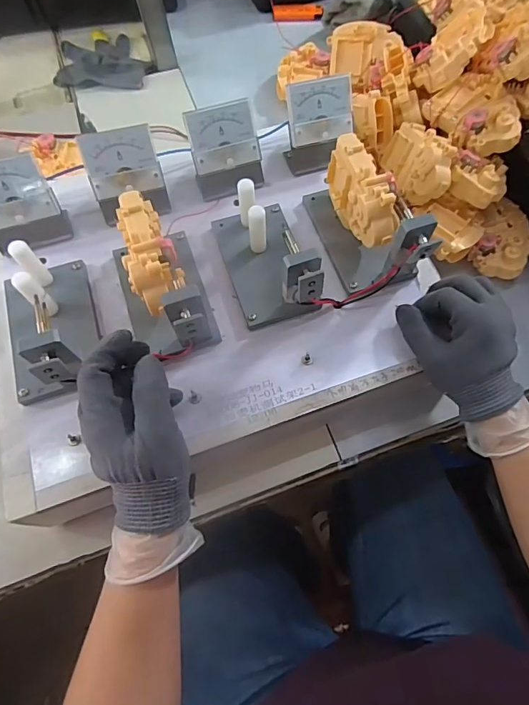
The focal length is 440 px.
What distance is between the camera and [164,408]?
29.4 cm

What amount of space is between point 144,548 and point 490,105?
19.92 inches

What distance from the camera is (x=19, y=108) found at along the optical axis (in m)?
0.641

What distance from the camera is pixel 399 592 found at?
0.495 m

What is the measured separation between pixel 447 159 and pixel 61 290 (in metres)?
0.376

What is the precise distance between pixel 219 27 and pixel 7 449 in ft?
2.399

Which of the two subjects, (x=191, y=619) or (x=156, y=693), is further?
(x=191, y=619)

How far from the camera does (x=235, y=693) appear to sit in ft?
1.527

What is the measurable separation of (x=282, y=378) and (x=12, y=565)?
10.96 inches

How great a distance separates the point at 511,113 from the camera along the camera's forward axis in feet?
1.380

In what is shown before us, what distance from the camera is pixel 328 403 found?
36.4cm

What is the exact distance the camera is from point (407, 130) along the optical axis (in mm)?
451

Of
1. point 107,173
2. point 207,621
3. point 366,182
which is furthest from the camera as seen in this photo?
point 207,621

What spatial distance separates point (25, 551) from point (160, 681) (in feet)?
0.559

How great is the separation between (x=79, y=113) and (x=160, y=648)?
63.1 centimetres

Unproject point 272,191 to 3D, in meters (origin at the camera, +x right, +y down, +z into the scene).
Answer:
(0.009, -0.168, 0.453)

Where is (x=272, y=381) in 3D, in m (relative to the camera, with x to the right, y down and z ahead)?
(0.008, 0.023, 0.370)

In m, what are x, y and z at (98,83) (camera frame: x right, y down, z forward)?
(-0.233, -0.381, 0.618)

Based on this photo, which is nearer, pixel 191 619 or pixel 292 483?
pixel 292 483

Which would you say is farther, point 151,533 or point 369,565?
point 369,565

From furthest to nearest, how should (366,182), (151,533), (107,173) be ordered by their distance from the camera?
(107,173) → (366,182) → (151,533)

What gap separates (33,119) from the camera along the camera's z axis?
0.626 metres

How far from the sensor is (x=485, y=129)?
0.423 meters
